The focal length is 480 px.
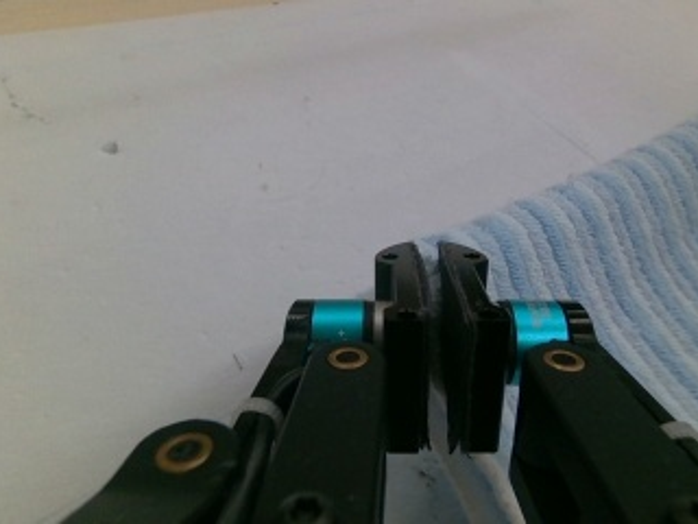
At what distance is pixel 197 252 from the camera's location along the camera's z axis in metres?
0.157

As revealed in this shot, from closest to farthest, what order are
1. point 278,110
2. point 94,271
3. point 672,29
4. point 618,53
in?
1. point 94,271
2. point 278,110
3. point 618,53
4. point 672,29

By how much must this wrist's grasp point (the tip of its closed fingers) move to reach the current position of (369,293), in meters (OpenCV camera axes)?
(-0.010, 0.003, 0.042)

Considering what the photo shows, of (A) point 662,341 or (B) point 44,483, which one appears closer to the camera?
(B) point 44,483

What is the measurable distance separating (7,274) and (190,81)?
11.5 cm

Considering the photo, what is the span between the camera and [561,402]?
61 mm

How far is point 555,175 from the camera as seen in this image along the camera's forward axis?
8.24 inches

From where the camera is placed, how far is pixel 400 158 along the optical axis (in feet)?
0.662

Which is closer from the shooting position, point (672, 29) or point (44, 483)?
point (44, 483)

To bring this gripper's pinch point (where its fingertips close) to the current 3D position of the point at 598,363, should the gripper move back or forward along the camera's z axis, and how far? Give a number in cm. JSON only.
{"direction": "back", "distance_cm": 4.5}

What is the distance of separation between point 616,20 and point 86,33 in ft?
1.159

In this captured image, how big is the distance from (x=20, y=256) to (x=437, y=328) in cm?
12.8

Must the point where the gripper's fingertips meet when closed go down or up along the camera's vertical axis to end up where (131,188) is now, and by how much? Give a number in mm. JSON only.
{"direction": "up", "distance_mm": 33}

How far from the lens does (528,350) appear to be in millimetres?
72

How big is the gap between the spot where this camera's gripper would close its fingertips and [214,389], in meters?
0.061

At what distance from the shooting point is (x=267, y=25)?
0.260 m

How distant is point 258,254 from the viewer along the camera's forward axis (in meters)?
0.159

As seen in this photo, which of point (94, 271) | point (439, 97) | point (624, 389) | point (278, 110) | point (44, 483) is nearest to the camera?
point (624, 389)

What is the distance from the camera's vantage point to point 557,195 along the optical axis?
0.168m

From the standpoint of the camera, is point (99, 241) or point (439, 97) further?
point (439, 97)

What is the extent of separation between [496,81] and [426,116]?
62 millimetres

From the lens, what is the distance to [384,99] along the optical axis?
9.04 inches

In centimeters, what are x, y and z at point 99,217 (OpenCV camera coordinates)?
(-8.2, -1.5, 16.1)

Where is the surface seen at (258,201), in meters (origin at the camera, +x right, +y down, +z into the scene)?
(-0.032, -0.022, 0.174)

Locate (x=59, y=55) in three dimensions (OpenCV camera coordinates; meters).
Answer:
(-0.127, -0.091, 0.215)

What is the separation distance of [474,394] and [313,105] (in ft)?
0.558

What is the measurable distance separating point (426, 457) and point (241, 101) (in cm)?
17.0
